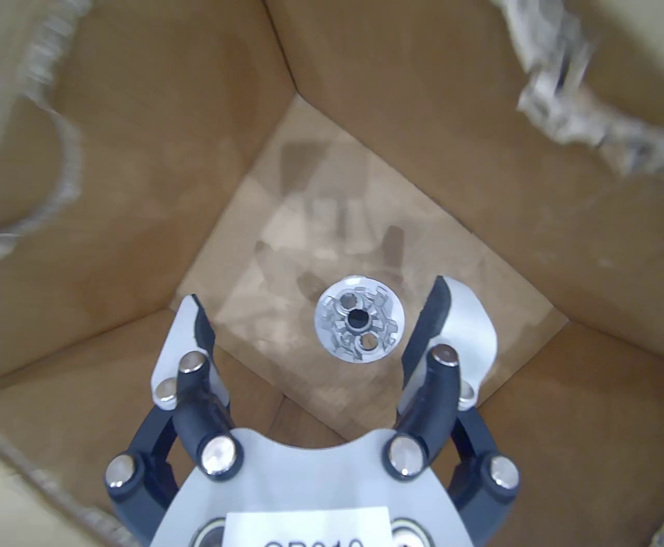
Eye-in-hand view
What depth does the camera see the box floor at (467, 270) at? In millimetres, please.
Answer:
203 mm
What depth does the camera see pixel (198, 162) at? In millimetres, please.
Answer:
151 mm
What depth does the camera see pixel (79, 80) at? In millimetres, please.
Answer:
75 mm
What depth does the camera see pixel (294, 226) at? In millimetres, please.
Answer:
211 mm
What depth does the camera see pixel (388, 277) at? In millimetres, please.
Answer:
210 mm
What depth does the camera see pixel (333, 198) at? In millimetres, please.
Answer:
203 mm
